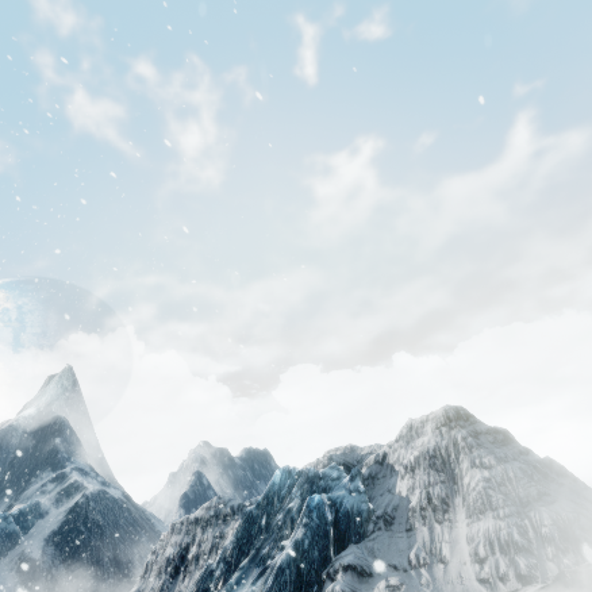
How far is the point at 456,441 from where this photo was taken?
13.0 m

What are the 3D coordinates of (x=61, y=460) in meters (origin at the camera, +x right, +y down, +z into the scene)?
(-28.52, 20.40, 51.22)

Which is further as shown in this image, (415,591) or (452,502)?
(452,502)

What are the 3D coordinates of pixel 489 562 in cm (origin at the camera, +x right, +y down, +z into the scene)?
(441, 615, 942)

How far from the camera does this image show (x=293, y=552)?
11730mm

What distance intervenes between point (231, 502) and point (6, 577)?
26.2 m

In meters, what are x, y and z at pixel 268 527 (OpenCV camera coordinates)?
(-0.97, 8.20, 14.52)

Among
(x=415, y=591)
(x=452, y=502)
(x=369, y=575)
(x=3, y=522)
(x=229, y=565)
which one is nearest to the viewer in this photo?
(x=415, y=591)

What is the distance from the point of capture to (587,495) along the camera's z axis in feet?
34.5

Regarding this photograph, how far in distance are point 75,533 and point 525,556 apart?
40.1 meters

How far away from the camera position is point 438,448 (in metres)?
13.2

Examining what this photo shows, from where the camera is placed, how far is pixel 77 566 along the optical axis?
34.1 metres

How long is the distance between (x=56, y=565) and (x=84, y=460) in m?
21.5

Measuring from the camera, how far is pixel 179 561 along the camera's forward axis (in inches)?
719

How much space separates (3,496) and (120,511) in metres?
18.0

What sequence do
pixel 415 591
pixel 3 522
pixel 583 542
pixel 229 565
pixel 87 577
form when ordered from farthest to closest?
pixel 3 522, pixel 87 577, pixel 229 565, pixel 415 591, pixel 583 542

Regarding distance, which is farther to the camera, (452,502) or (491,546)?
(452,502)

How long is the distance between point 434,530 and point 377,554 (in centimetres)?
168

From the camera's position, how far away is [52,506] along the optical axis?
42.3 metres

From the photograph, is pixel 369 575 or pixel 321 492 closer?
pixel 369 575

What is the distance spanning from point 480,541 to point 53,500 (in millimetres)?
46972

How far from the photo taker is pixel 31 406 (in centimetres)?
6509

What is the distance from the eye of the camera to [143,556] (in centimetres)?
3748
